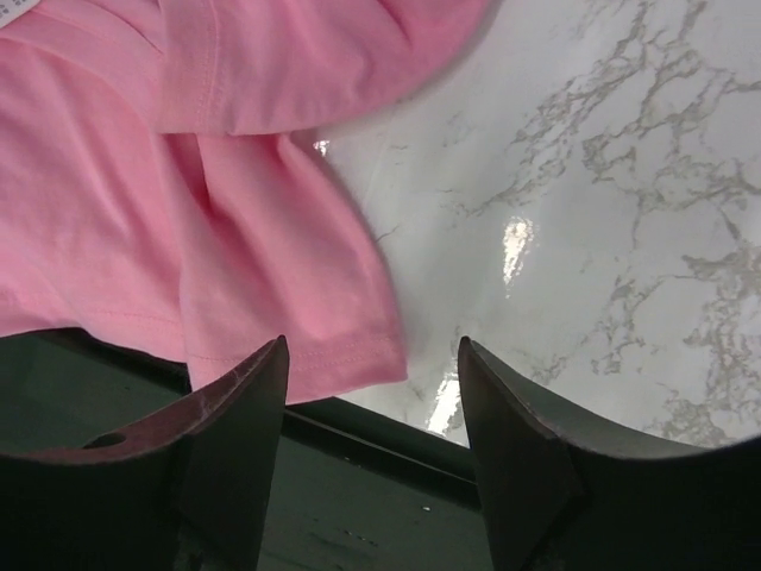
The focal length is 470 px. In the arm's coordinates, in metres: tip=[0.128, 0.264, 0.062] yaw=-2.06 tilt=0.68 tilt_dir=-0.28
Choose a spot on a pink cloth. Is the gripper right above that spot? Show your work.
Pink cloth: at (178, 238)
Going straight down, the gripper lands at: (393, 311)
Gap right in the image: about -0.085 m
Gap up in the image: about 0.032 m
Image right, in the arm's axes = (cos(yaw), sin(yaw)) = (cos(-2.06), sin(-2.06)) = (-0.470, -0.883)
Image up, in the arm's axes = (-sin(yaw), cos(yaw)) = (0.883, -0.470)
Move = gap right * image right + gap up * image up = -0.085 * (-0.470, -0.883) + 0.032 * (0.883, -0.470) = (0.068, 0.060) m
Goal = tip + move = (0.128, 0.264) + (0.068, 0.060) = (0.196, 0.324) m
Distance to move = sqrt(0.068^2 + 0.060^2) = 0.091 m
Lined up (within 0.02 m)? 0.091 >= 0.02, so no
